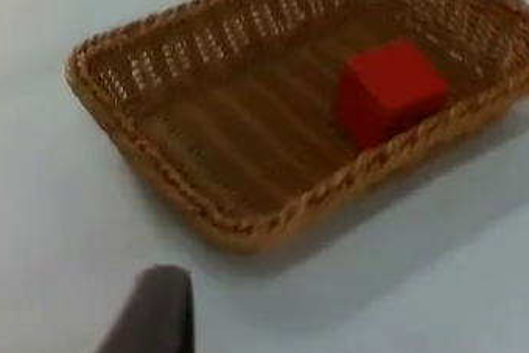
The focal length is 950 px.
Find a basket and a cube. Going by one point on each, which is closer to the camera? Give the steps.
Basket: pixel (212, 92), depth ≈ 64.8 cm
Cube: pixel (391, 87), depth ≈ 57.0 cm
Comparison: 57.0 < 64.8
Answer: cube
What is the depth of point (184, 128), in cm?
62.1
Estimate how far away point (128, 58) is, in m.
0.613
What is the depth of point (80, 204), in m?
0.582
